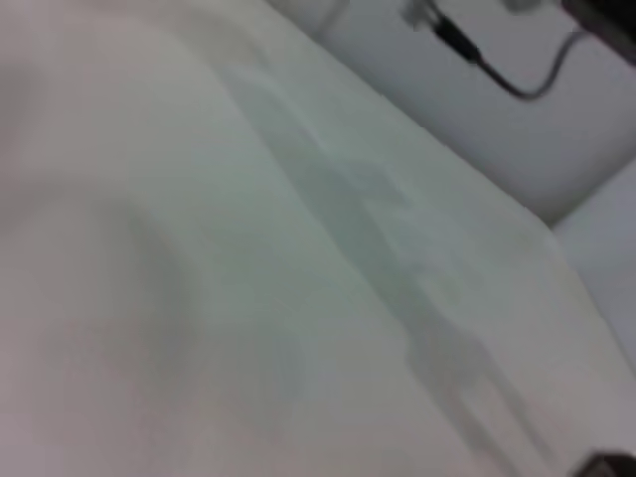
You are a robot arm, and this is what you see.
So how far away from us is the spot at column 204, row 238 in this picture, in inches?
The spot at column 204, row 238 sits about 11.7 inches away.

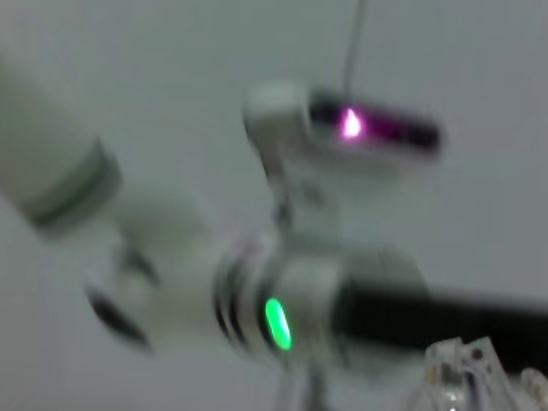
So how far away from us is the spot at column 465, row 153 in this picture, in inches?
The spot at column 465, row 153 sits about 29.6 inches away.

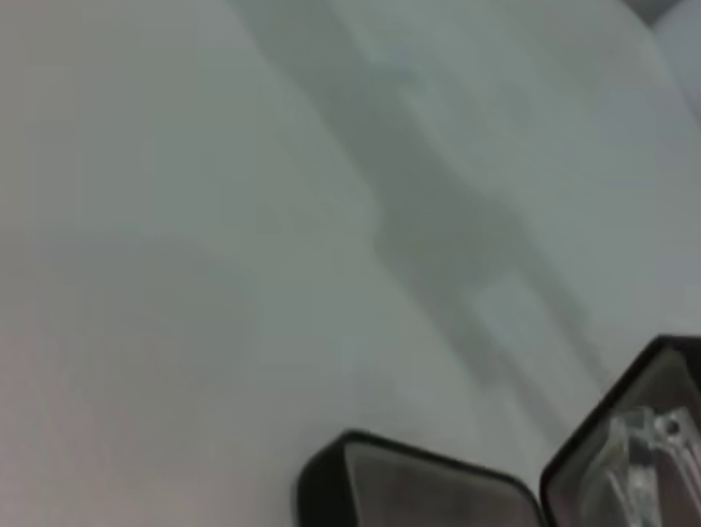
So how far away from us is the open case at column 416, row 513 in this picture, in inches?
The open case at column 416, row 513 sits about 9.8 inches away.

